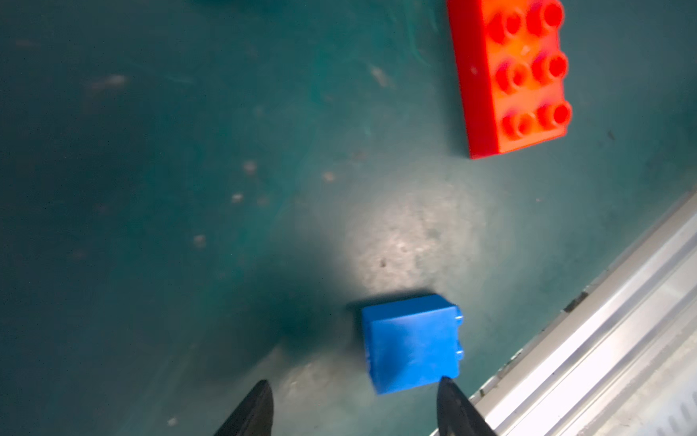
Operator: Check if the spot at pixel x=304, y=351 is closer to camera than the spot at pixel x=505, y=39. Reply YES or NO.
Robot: NO
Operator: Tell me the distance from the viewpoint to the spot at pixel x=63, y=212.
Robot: 97 mm
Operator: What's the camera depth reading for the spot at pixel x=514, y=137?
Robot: 104 mm
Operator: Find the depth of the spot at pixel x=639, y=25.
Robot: 129 mm
